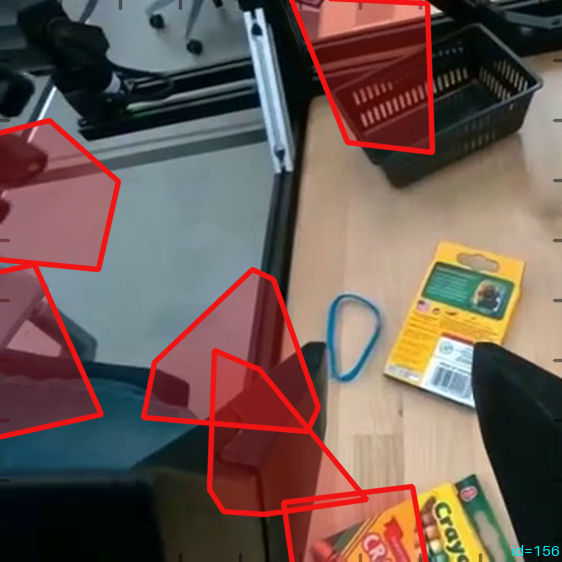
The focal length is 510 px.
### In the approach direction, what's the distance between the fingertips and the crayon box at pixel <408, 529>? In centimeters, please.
13.7 cm

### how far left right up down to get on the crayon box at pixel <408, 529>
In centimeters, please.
2.0 cm to the right, then 19.5 cm down

